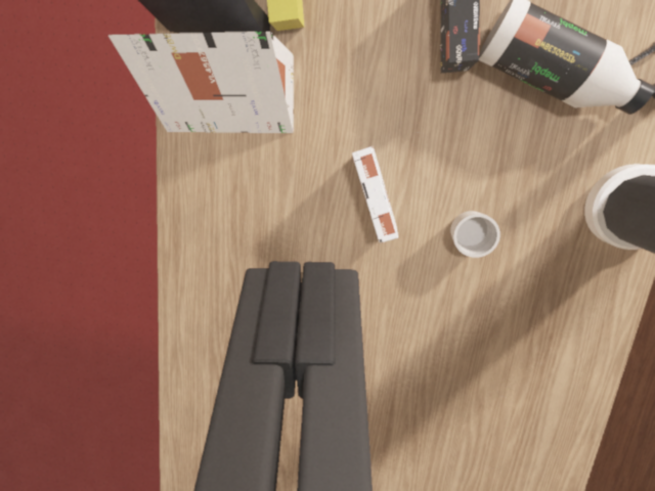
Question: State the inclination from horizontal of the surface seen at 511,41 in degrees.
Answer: ~26 deg.

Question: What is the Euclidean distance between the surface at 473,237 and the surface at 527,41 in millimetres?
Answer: ~205 millimeters.

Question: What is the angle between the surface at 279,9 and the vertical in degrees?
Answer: ~90 deg.

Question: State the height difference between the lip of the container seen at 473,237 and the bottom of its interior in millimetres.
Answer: ~34 millimeters.

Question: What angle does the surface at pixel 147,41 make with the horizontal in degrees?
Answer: ~48 deg.

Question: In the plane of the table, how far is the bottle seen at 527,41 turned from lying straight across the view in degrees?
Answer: ~26 deg.

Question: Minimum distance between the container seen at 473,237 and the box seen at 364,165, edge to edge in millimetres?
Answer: ~61 millimeters.

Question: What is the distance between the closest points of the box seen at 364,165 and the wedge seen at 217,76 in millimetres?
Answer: ~78 millimeters.

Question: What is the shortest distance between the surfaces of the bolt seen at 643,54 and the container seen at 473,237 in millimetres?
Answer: ~199 millimeters.

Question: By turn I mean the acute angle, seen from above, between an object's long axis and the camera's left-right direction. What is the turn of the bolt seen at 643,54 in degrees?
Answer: ~33 deg.

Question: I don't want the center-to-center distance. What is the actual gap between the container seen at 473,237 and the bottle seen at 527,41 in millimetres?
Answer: ~132 millimeters.

